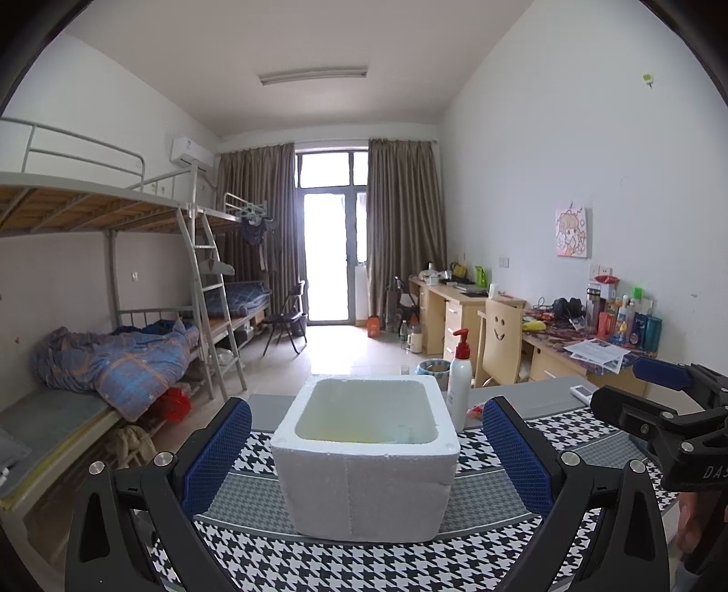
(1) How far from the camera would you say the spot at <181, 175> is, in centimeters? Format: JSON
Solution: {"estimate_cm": 267.5}
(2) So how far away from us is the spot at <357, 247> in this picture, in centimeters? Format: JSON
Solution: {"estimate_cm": 407.5}
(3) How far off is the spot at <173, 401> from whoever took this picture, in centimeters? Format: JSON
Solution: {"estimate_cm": 149.8}
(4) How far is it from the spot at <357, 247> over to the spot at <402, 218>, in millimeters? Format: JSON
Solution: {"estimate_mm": 785}
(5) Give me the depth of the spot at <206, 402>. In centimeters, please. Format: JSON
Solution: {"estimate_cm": 190.8}
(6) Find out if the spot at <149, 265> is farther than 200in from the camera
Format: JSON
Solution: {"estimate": false}
